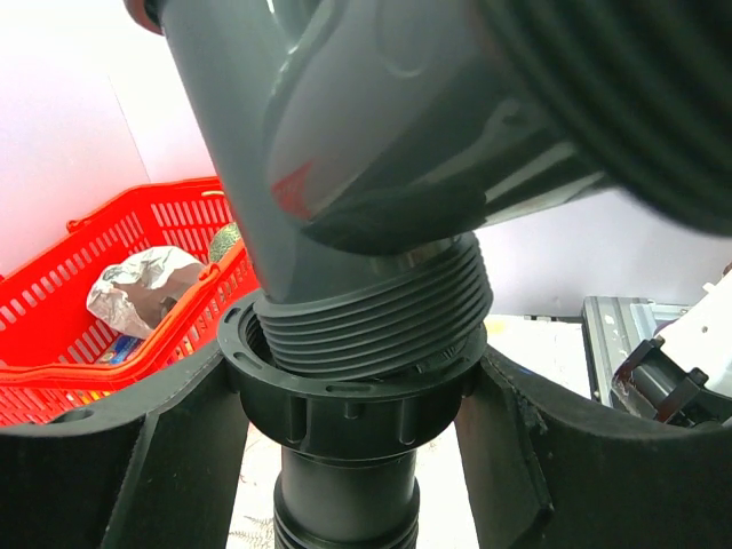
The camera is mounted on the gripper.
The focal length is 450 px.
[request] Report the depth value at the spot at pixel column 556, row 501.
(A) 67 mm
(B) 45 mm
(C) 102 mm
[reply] (A)
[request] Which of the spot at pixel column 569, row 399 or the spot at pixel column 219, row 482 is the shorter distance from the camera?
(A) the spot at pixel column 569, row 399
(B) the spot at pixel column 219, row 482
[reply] (A)
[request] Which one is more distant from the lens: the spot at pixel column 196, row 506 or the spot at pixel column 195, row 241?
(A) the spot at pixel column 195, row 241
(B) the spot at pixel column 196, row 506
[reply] (A)
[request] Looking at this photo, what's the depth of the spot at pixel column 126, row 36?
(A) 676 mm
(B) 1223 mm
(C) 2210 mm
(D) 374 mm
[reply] (A)
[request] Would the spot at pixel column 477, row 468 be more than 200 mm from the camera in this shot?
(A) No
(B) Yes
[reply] (A)
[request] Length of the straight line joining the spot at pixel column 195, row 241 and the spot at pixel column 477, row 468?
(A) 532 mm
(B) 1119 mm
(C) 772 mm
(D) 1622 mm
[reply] (C)
